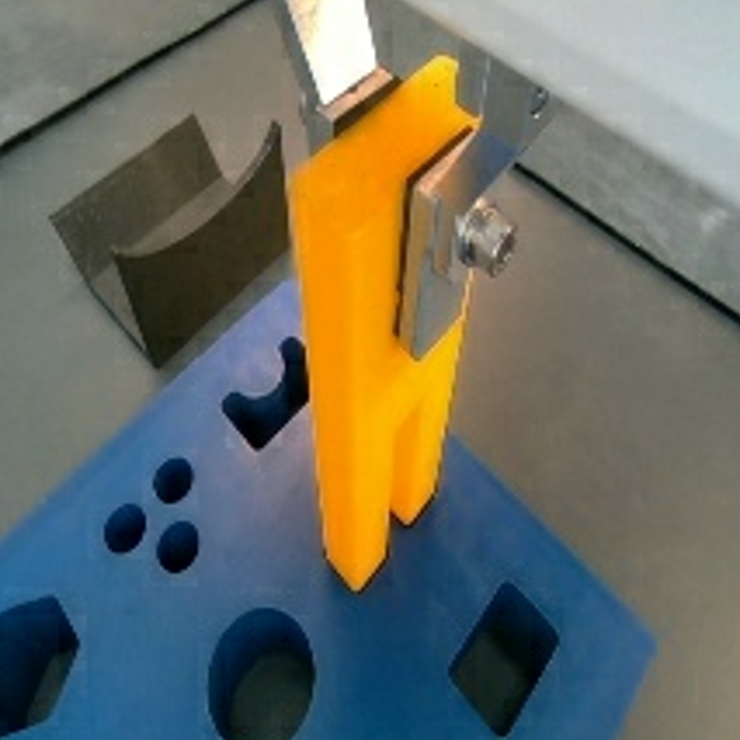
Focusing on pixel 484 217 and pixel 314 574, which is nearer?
pixel 484 217

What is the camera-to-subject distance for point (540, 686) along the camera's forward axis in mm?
214

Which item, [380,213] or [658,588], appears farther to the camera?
[658,588]

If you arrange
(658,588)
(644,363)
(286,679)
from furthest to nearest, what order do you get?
1. (644,363)
2. (658,588)
3. (286,679)

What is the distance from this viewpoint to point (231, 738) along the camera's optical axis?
0.787 ft

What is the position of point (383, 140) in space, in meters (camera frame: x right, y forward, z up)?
(0.003, 0.124, 0.039)

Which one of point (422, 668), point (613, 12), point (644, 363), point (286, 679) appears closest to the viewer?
point (613, 12)

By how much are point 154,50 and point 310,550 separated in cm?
42.6

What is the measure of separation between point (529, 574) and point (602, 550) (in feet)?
0.271

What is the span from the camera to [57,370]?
34.0 centimetres

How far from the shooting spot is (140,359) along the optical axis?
1.134ft

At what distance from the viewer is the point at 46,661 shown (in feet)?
0.809

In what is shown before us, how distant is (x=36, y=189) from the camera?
1.378ft

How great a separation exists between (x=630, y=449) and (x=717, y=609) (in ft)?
0.252

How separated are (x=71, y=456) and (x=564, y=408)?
0.975ft

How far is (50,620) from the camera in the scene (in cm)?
23.4

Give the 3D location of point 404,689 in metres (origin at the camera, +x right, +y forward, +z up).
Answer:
(0.014, 0.212, -0.095)

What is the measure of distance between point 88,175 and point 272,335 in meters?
0.242

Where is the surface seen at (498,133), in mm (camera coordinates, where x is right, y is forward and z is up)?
(26, 110, 35)

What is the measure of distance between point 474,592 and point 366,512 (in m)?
0.072

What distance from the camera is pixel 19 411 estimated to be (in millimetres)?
324

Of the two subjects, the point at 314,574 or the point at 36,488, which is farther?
the point at 36,488

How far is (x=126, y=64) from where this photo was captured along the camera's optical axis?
49.1cm
